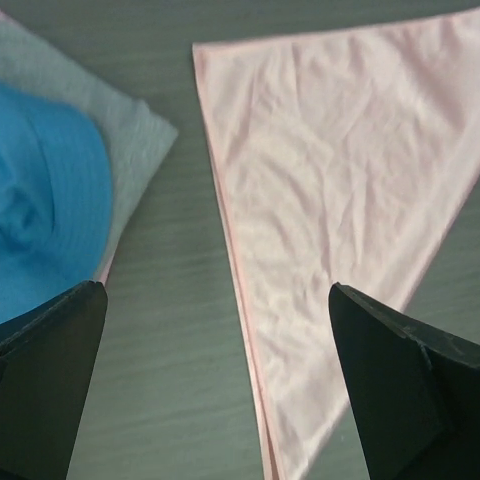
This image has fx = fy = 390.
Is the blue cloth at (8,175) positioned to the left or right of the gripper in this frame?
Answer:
left
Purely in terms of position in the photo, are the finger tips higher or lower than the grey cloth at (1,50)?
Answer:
lower
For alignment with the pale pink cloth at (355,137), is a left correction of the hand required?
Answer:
no
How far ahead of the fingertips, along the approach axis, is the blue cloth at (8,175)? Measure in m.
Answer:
0.145 m
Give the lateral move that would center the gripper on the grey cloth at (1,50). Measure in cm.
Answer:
20.1 cm left
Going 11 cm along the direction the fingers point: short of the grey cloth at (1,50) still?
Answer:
yes
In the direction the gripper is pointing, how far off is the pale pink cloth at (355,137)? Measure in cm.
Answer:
27.4 cm
